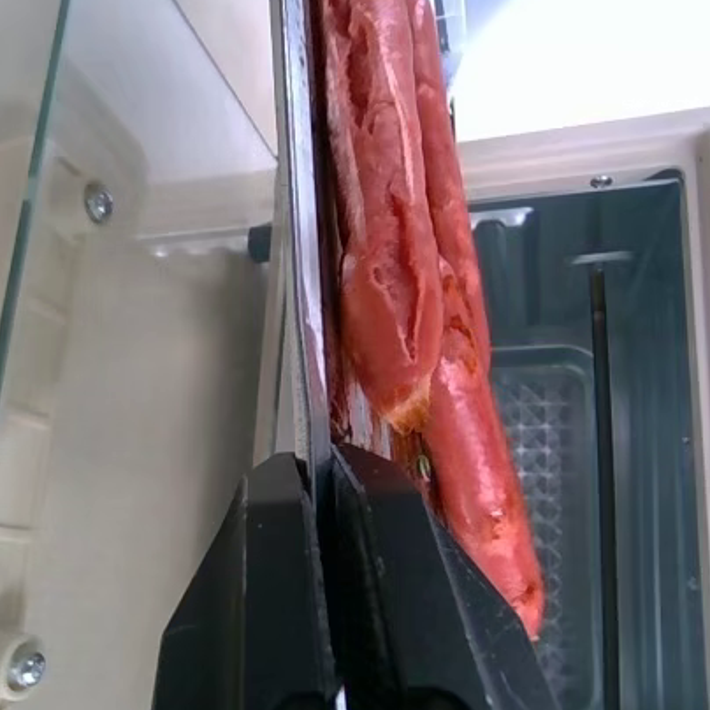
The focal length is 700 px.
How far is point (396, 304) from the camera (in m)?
0.099
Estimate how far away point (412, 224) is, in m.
0.101
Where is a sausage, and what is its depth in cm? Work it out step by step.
Location: (389, 278)
Edges: (337, 211), (425, 206)
Size in the image = √((425 - 337)² + (211 - 206)²) = 88 px
Physical size ≈ 1.3 cm
Depth = focal length · physical size / size in the image = 700 · 1.3 / 88 = 10.3 cm
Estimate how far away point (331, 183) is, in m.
0.105
